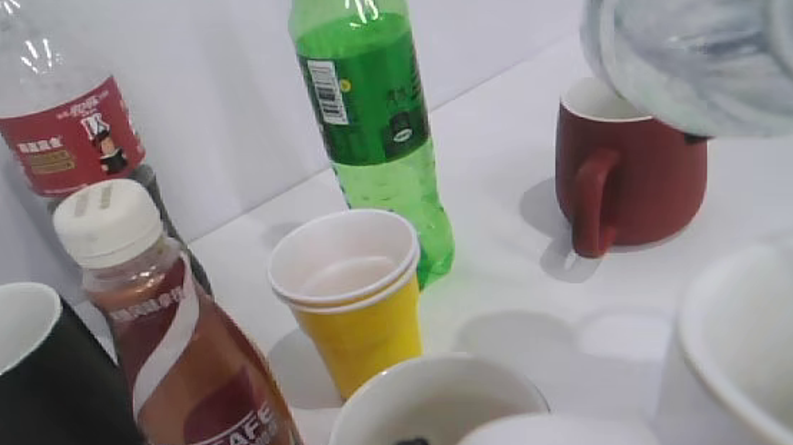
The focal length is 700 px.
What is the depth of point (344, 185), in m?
0.399
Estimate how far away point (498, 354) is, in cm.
38.2
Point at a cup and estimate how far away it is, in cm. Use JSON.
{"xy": [630, 178], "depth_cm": 40.1}
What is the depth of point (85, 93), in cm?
35.2
